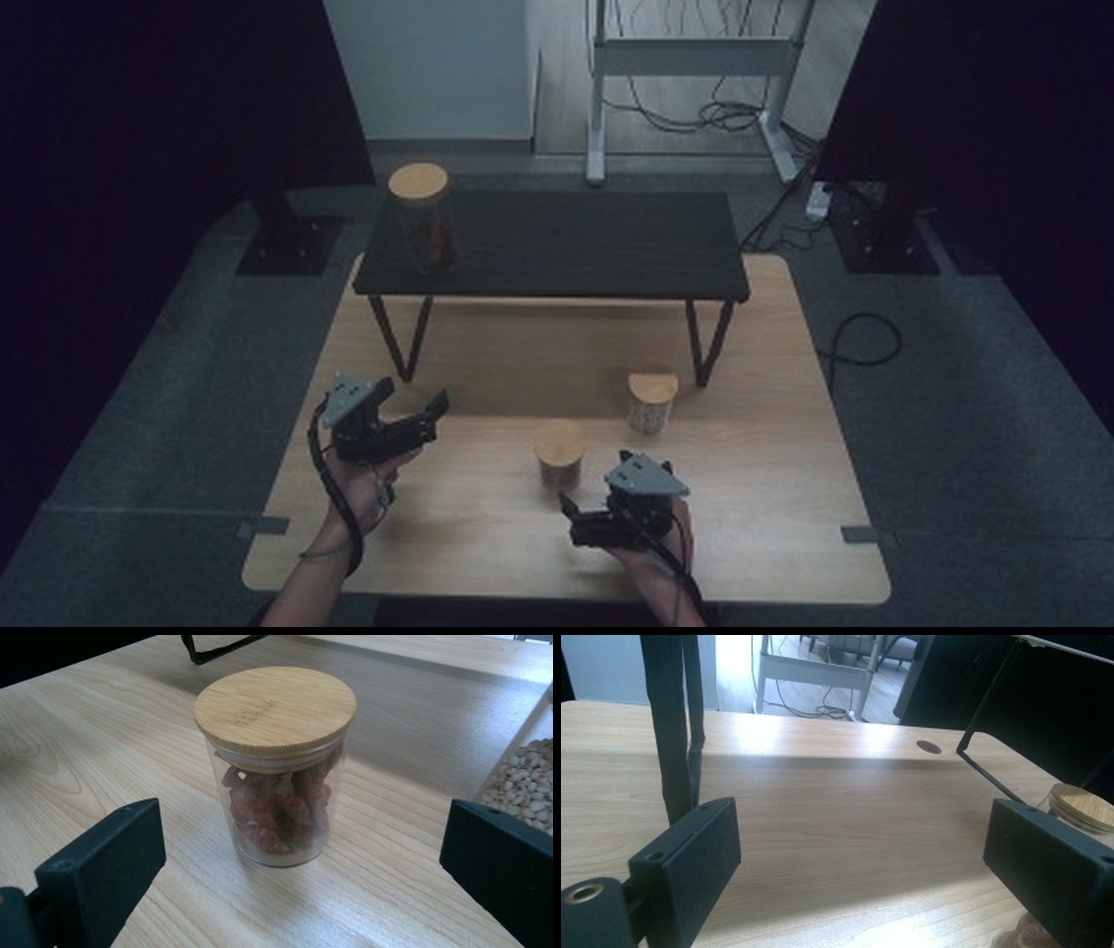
* **measured distance point x=524, y=892 to the short jar at x=276, y=763:** 0.077 meters
* **the short jar at x=276, y=763 compared to point x=475, y=888, nearer:** point x=475, y=888
* **point x=524, y=892 distance from lens:** 0.064 meters
* **point x=200, y=733 depth:** 0.267 meters
